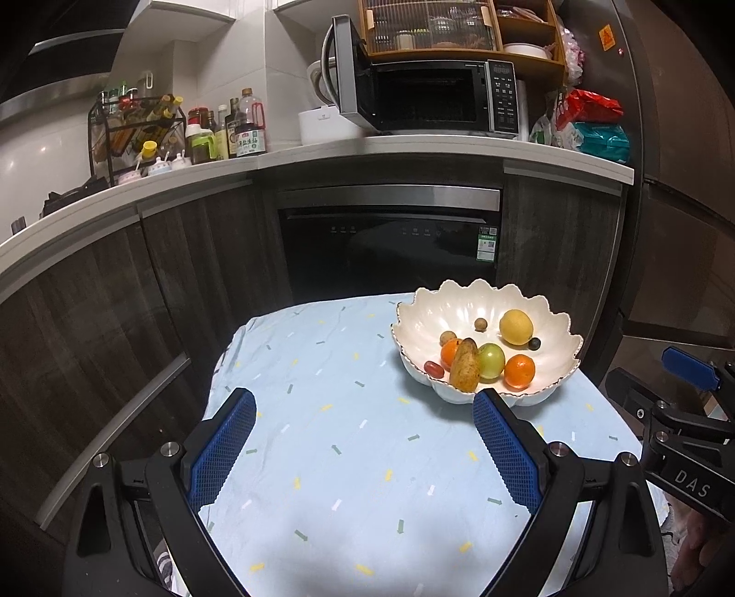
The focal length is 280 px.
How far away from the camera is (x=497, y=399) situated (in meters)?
0.097

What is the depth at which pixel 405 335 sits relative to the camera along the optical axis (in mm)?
402

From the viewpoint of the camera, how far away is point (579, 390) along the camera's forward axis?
308 millimetres

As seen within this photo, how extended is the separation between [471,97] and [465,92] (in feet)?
0.088

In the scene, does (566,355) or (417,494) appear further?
(566,355)

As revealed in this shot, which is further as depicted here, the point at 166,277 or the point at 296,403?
the point at 166,277

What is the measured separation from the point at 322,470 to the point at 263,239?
0.674m

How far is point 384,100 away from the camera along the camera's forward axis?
0.683 metres

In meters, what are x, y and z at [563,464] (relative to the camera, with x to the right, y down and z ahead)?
(0.057, 0.044, 0.057)

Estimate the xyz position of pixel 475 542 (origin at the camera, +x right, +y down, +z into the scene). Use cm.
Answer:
(10.2, 21.1, 17.9)

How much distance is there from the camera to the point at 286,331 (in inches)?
19.75

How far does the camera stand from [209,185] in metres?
0.539

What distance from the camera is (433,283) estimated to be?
70.1cm

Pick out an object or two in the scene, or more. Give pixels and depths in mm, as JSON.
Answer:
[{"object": "open microwave", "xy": [427, 97], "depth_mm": 644}, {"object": "tablecloth", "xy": [349, 482], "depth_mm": 255}, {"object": "white scalloped bowl", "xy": [414, 322], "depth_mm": 438}, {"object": "dark built-in oven", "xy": [391, 248], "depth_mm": 692}]

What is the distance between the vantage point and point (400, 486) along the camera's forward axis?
248 mm

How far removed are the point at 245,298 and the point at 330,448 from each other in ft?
1.833

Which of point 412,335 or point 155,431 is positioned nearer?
point 412,335

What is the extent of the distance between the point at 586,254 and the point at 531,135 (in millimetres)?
511
